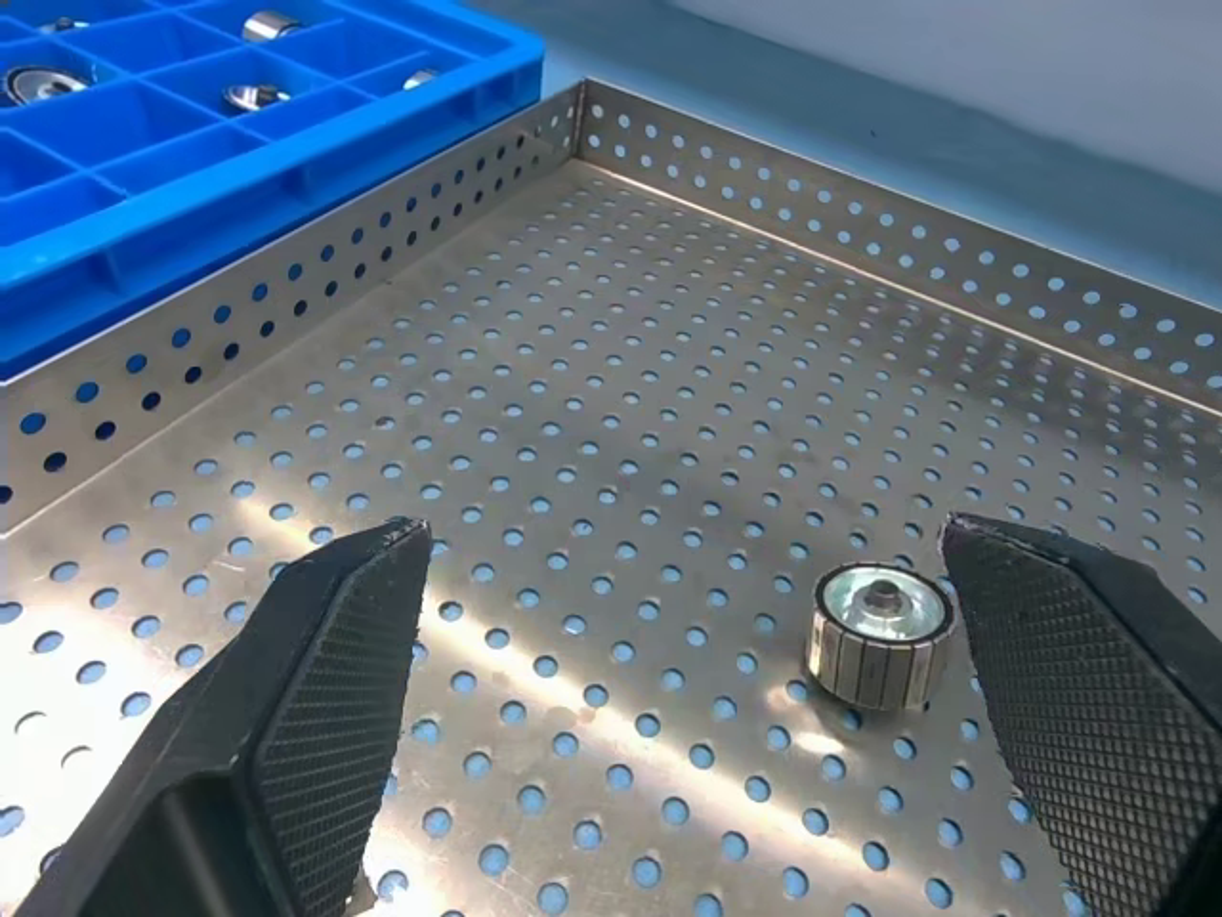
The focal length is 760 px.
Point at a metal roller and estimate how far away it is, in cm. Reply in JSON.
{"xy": [884, 621], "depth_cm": 20.5}
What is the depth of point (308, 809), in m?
0.07
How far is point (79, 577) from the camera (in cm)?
21.3
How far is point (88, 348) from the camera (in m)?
0.22
